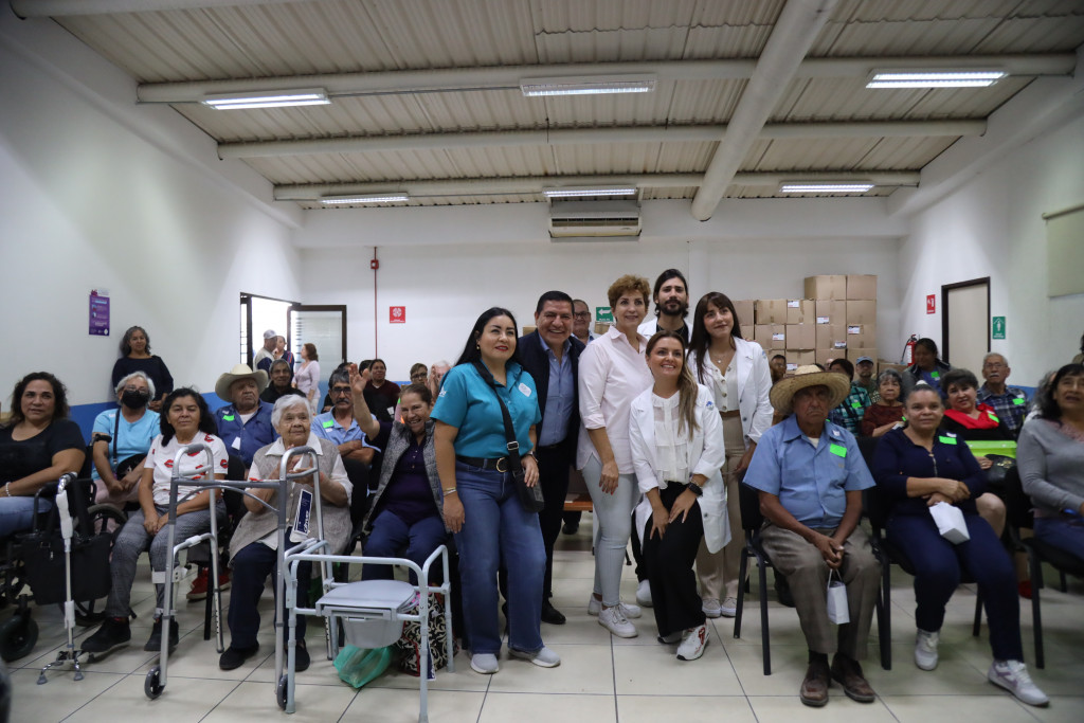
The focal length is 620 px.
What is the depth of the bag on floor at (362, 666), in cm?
264.1
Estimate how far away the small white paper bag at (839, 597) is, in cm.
246.3
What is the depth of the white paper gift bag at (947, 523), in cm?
266.6
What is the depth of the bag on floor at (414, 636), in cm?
269.5
